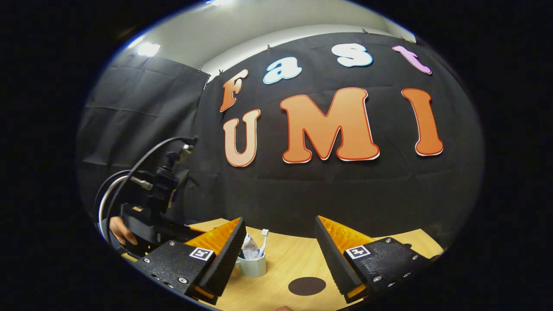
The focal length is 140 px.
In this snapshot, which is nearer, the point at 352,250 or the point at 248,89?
the point at 352,250

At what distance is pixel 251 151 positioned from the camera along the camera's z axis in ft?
2.104

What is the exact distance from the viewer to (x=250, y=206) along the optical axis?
633 millimetres

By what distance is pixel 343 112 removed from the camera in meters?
0.419

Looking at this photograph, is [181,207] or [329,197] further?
[181,207]

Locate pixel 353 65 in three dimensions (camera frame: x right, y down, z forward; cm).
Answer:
(32.2, -46.3, 39.0)

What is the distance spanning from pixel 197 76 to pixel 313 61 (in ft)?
3.355

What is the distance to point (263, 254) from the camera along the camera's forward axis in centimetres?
27.7

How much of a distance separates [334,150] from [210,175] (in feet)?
2.417

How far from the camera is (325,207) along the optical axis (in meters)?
0.454

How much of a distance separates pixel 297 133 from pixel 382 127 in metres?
0.320

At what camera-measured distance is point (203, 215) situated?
0.804 m

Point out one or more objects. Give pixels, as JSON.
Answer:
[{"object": "dark round coaster", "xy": [306, 286]}, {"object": "cup", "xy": [252, 267]}]

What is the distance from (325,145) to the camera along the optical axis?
0.457 meters

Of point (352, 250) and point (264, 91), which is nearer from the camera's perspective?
point (352, 250)

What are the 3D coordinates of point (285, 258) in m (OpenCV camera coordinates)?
(0.022, 0.360, 0.337)

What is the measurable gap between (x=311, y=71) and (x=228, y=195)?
2.781ft

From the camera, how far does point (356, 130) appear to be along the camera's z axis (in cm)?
39.6
